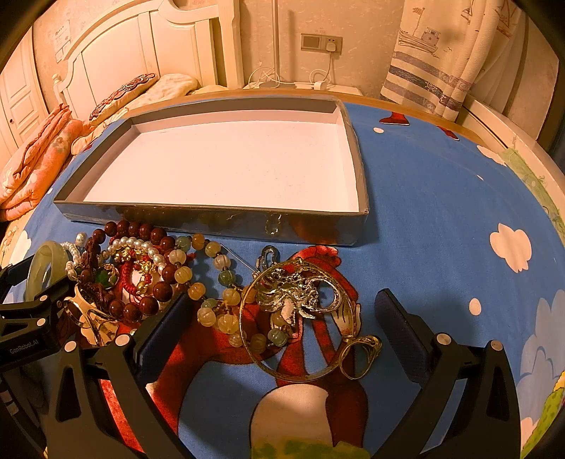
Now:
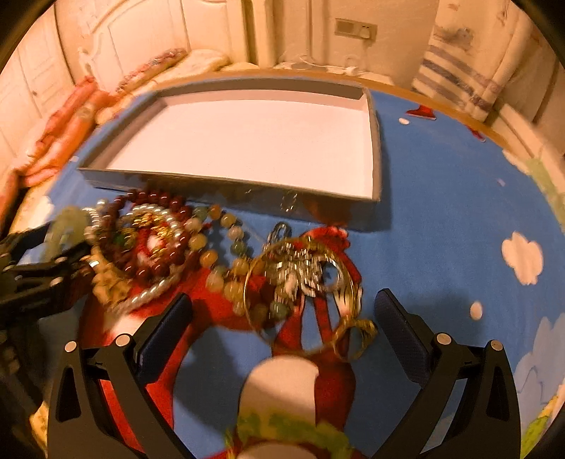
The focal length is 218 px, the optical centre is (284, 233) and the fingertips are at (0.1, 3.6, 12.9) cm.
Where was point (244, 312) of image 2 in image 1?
[242, 343]
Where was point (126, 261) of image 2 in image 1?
[111, 299]
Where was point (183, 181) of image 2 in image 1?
[161, 211]
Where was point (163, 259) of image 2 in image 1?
[149, 295]
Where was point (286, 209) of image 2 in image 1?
[272, 232]
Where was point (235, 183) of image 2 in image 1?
[215, 210]
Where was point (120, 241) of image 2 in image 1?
[102, 278]
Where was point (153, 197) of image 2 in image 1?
[132, 230]
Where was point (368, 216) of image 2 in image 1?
[355, 231]
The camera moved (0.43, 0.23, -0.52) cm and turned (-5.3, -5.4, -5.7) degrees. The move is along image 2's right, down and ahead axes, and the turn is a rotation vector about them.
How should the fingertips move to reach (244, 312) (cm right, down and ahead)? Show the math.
Match in image 1: (242, 343)
Lens distortion: too large to triangulate
Estimated depth ≈ 10.6 cm
Right of the camera ≈ -2.0 cm
Down from the camera ≈ 4.1 cm
Offset = (right, down, depth) - fingertips = (-2.0, 4.1, 10.6) - (0.1, 3.6, 12.9) = (-2.1, 0.5, -2.3) cm
If I closed now, would that point be between the fingertips? maybe
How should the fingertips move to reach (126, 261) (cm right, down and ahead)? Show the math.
Match in image 1: (111, 299)
Lens distortion: too large to triangulate
Estimated depth ≈ 11.6 cm
Right of the camera ≈ -10.4 cm
Down from the camera ≈ 1.8 cm
Offset = (right, down, depth) - fingertips = (-10.4, 1.8, 11.6) - (0.1, 3.6, 12.9) = (-10.5, -1.8, -1.3) cm
If I closed now, would that point be between the fingertips? no
